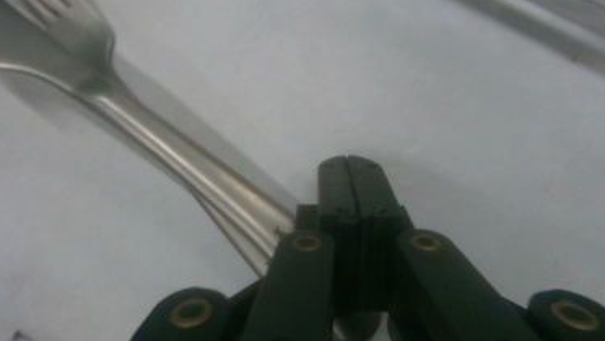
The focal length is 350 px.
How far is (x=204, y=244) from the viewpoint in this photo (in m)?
0.12

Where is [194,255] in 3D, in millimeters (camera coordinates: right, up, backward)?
(-35, -28, -117)

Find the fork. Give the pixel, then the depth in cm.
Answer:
(69, 21), 12.0 cm

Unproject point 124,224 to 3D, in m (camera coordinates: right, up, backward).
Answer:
(-0.060, -0.018, -0.121)

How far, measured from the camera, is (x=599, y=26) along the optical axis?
0.11 m

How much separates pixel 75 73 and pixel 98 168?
0.03m

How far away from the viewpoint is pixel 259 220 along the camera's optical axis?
0.311ft

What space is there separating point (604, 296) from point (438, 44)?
0.295ft

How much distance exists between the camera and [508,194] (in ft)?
0.35

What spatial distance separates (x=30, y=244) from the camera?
0.411ft

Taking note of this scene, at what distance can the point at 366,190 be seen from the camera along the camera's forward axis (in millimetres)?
81

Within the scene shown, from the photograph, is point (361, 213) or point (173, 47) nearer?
point (361, 213)

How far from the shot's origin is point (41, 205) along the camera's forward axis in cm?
12.7

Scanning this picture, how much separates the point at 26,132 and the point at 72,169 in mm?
24

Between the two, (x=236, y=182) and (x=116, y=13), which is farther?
(x=116, y=13)

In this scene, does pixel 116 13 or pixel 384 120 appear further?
pixel 116 13

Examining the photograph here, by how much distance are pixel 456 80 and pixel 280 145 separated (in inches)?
2.42

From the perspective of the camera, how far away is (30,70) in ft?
0.39
